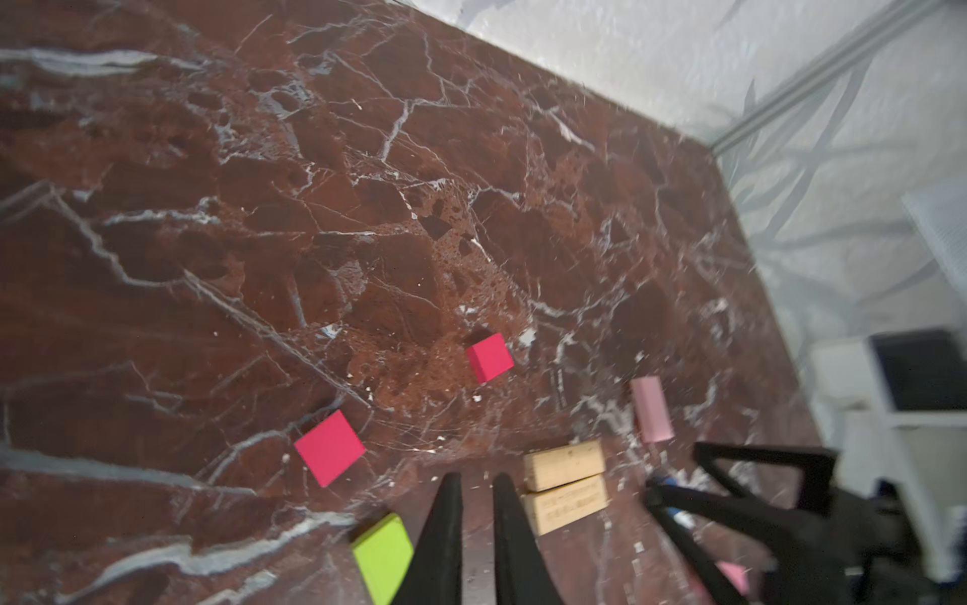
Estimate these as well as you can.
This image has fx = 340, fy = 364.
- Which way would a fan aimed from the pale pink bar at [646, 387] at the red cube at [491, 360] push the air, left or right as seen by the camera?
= left
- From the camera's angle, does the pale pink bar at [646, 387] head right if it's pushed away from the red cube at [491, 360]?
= yes
